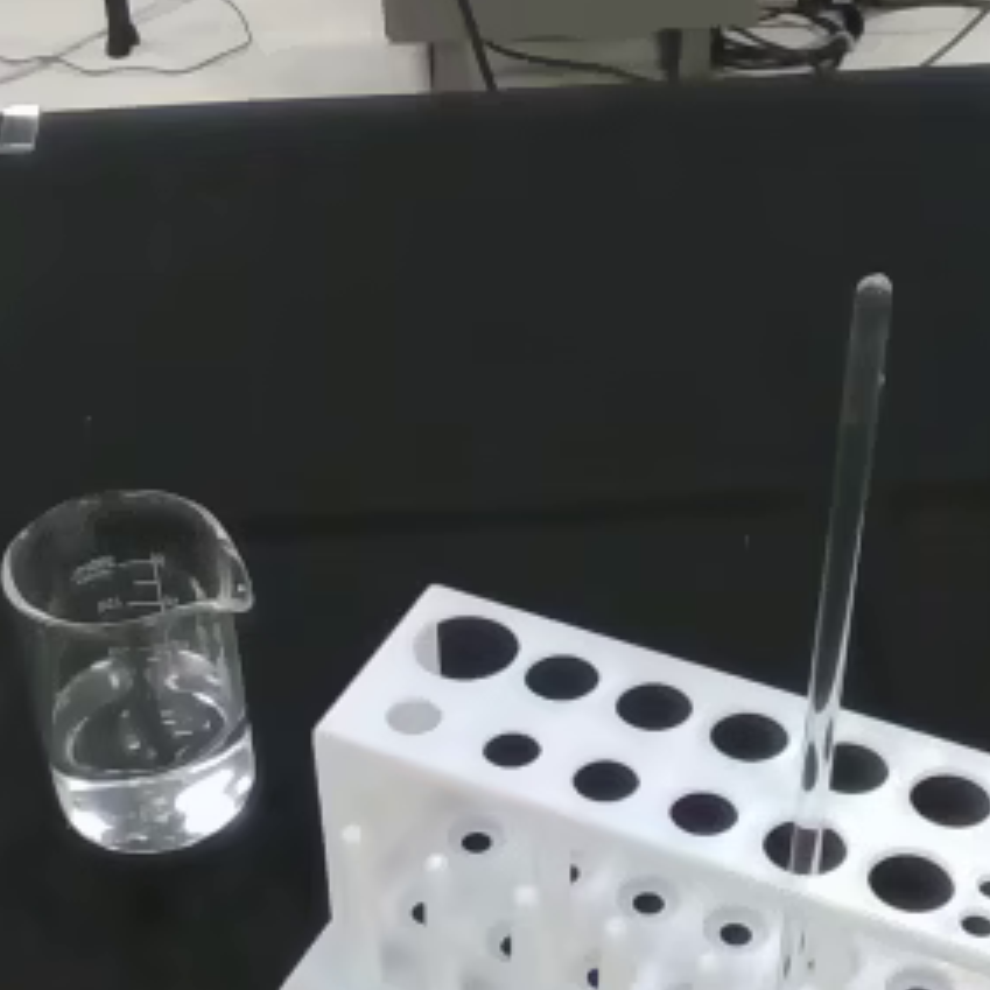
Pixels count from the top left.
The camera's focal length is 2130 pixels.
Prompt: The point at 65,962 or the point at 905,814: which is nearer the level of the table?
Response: The point at 65,962.

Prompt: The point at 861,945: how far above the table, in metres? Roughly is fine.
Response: 0.08 m.

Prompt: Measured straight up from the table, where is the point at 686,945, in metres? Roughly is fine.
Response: 0.06 m.

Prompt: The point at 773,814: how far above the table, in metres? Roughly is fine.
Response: 0.09 m.

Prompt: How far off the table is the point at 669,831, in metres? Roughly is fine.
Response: 0.09 m.

